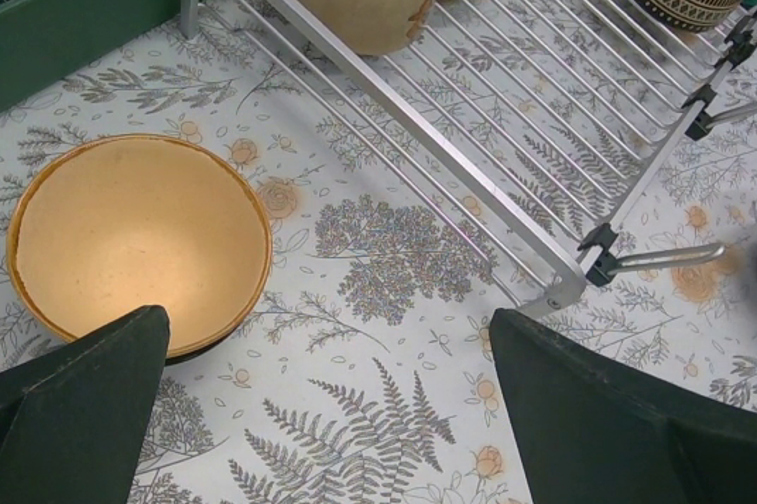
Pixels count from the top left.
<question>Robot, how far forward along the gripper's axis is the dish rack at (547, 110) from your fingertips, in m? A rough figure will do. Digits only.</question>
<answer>0.30</answer>
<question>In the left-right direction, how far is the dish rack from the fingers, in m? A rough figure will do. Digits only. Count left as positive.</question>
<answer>-0.17</answer>
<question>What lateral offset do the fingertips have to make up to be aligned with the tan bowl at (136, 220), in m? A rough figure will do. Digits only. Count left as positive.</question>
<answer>0.10</answer>
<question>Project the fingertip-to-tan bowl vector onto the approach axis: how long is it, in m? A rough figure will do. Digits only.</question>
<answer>0.12</answer>
